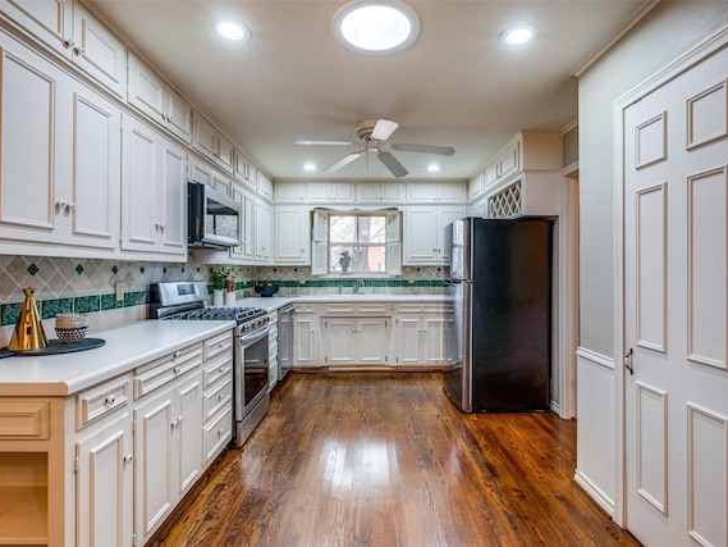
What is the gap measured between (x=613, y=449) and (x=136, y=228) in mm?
2829

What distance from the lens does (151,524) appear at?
1644mm

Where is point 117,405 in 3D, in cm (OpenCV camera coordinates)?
(-94, 50, 140)

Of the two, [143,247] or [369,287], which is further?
[369,287]

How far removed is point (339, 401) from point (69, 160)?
2792mm

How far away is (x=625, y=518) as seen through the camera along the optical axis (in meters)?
1.74

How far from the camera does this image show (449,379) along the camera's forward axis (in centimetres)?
361

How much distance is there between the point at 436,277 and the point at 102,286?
3.88 m

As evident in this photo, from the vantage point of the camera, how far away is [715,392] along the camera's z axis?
1296mm

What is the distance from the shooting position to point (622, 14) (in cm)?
168

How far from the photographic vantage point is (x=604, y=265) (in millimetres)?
1913

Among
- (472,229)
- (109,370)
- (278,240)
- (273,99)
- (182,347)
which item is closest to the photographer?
(109,370)

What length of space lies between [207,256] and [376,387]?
2189 mm

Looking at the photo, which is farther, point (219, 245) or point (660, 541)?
point (219, 245)

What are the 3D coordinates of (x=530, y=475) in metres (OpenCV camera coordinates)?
(1.03, 1.25, 2.21)

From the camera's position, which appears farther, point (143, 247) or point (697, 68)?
point (143, 247)

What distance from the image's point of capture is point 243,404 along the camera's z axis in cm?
265

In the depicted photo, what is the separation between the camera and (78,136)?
65.3 inches

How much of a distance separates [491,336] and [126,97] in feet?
10.2

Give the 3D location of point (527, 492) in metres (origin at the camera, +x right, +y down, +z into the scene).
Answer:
(0.94, 1.25, 2.04)

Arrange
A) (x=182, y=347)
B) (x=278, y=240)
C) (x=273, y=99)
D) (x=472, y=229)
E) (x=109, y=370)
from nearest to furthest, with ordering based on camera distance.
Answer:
(x=109, y=370) < (x=182, y=347) < (x=273, y=99) < (x=472, y=229) < (x=278, y=240)

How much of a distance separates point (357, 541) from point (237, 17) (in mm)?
2561

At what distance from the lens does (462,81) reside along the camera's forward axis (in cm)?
232
